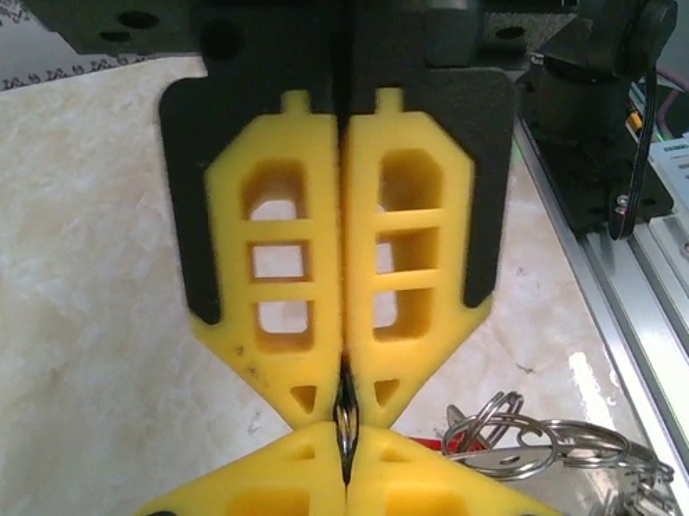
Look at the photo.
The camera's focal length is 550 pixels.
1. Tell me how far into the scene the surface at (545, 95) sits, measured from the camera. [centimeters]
39.9 cm.
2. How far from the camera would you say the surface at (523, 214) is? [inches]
15.5 in.
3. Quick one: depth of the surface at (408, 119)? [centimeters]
8.5 cm.
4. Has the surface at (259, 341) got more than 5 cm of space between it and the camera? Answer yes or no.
Yes.
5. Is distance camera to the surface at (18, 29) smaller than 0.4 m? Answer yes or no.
No.
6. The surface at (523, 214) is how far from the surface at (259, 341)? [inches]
13.1 in.
